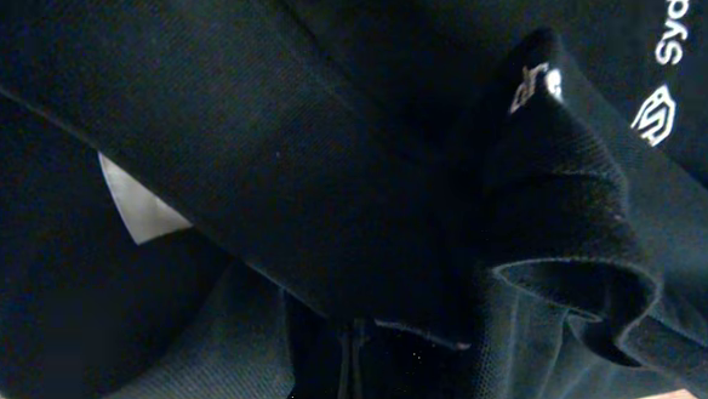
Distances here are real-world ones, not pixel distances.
<question>Give me the direct distance from point [74, 215] to point [149, 216].</question>
<answer>Around 2.1 centimetres, point to point.</answer>
<question>point [604, 377] further from lens than point [45, 135]
True or false?</question>
<answer>True.</answer>
<question>Tell me which of point [149, 216] and point [607, 391] is more distant from the lens.</question>
<answer>My answer is point [607, 391].</answer>
